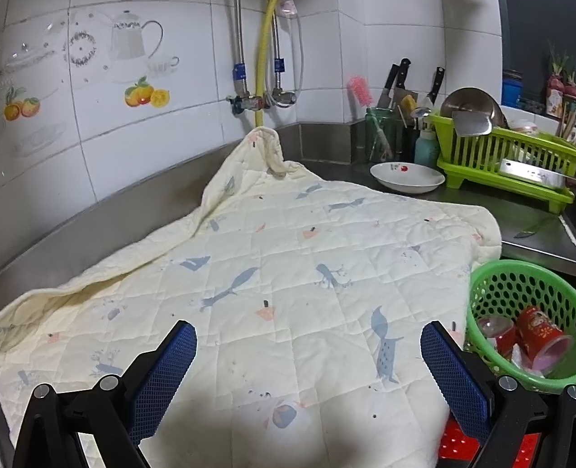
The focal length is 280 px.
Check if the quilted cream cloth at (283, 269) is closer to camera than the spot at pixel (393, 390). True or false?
false
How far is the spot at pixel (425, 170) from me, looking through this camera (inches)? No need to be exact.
About 26 in from the camera.
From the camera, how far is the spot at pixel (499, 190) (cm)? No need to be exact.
58 cm from the camera.
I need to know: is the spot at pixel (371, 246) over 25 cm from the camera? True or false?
true
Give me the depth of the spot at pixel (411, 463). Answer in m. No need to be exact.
0.14 m, roughly.
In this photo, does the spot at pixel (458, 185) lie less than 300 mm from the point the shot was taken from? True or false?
false
